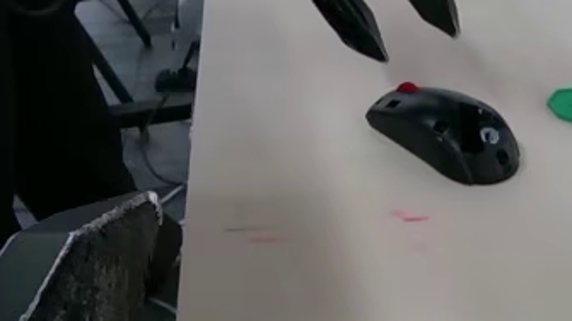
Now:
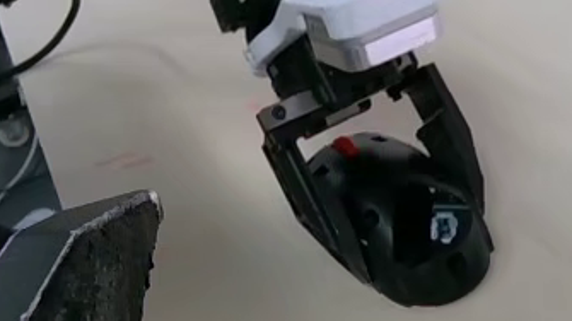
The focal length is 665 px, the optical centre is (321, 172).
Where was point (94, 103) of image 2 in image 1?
[250, 164]
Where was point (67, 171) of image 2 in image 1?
[201, 227]
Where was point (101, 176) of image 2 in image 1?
[229, 243]
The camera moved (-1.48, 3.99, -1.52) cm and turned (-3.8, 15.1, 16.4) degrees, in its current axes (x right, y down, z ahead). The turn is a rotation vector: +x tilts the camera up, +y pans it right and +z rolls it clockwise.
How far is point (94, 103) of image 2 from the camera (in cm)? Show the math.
Match in image 1: (250, 164)
Lens distortion: small
Corrected for the turn = (250, 164) rotated by (3.8, -15.1, -16.4) degrees = (59, 166)
Parallax in y = 166 - 103 = 63 px
Pixels from centre = 166 - 172 = -6 px
Depth = (focal length · move down - pixels from centre · move ahead) / parallax = (665 · 3.99 - (-6) · (-1.52)) / 63 = (2653.35 - 9.12) / 63 = 2644.23 / 63 = 42.0 cm
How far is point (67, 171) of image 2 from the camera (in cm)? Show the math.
Match in image 1: (201, 227)
Lens distortion: small
Corrected for the turn = (201, 227) rotated by (3.8, -15.1, -16.4) degrees = (26, 246)
Parallax in y = 246 - 171 = 75 px
Pixels from centre = 246 - 172 = 74 px
Depth = (focal length · move down - pixels from centre · move ahead) / parallax = (665 · 3.99 - 74 · (-1.52)) / 75 = (2653.35 - (-112.48)) / 75 = 2765.83 / 75 = 36.9 cm
